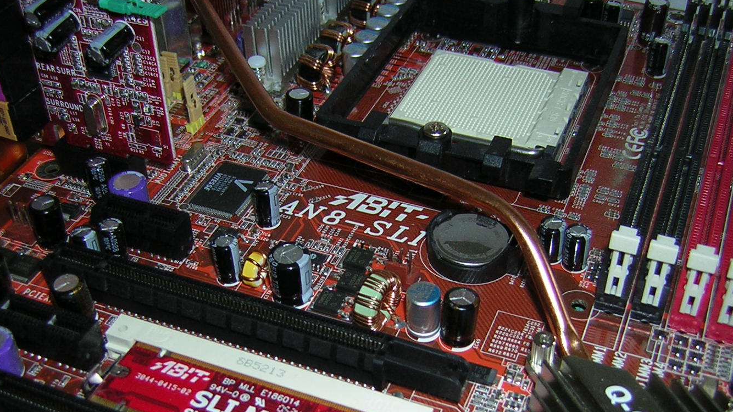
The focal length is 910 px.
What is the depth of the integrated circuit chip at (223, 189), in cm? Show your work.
Endpoints: (189, 207), (266, 172)
Actual size ~ 2.4 cm
Size in the image = sqrt((266 - 189)**2 + (207 - 172)**2) = 85 px
Depth = focal length * actual size / size in the image = 910 * 2.4 / 85 = 25.7 cm
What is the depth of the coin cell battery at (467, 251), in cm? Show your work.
Endpoints: (426, 247), (516, 247)
Actual size ~ 2.4 cm
Size in the image = 516 - 426 = 90 px
Depth = focal length * actual size / size in the image = 910 * 2.4 / 90 = 24.3 cm
